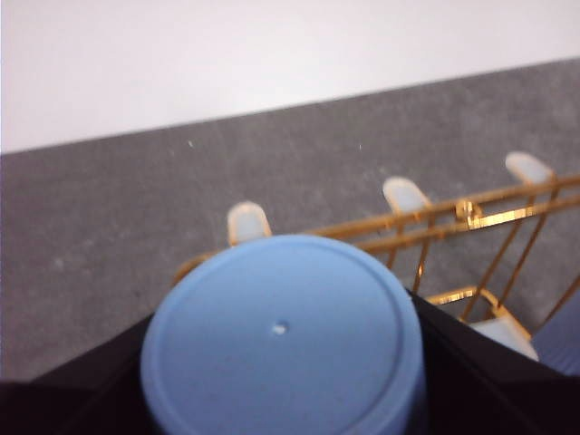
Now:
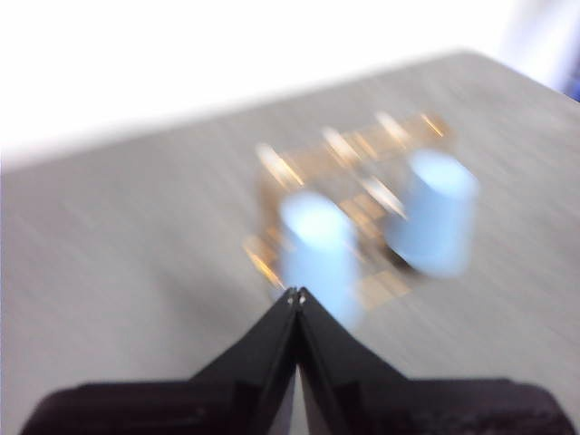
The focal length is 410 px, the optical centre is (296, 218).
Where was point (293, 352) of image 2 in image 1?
on the gripper
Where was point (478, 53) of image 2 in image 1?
out of view
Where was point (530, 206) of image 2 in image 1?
out of view
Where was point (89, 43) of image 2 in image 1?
[45, 23]
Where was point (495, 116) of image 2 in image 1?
out of view
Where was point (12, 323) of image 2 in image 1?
out of view
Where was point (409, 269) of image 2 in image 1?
out of view
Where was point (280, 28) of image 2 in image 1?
[327, 15]
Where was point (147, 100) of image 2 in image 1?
[134, 107]
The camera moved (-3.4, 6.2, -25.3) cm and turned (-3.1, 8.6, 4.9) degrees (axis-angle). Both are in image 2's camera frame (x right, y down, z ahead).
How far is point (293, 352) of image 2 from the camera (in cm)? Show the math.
In image 1: it moves with the camera, so can't triangulate
Depth by eye ≈ 11.4 cm
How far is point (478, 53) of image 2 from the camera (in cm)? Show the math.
In image 1: out of view, so can't triangulate
Depth by eye ≈ 100.0 cm
